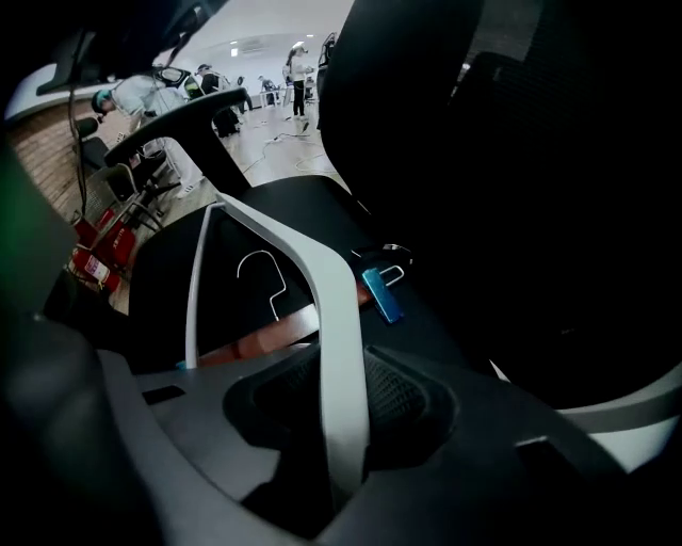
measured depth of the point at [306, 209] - 26.0 centimetres.
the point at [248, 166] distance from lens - 136.1 centimetres.
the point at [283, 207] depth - 26.0 centimetres.
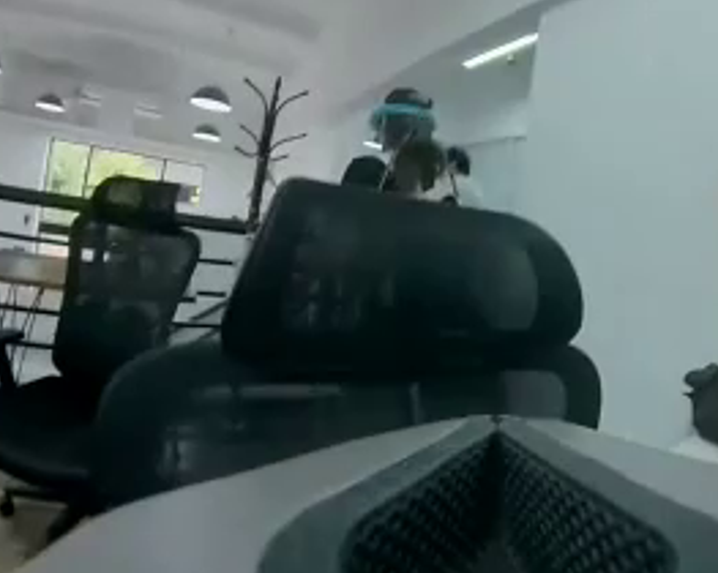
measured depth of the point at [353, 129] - 393.7 centimetres.
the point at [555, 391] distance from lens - 46.4 centimetres.
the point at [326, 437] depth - 36.2 centimetres.
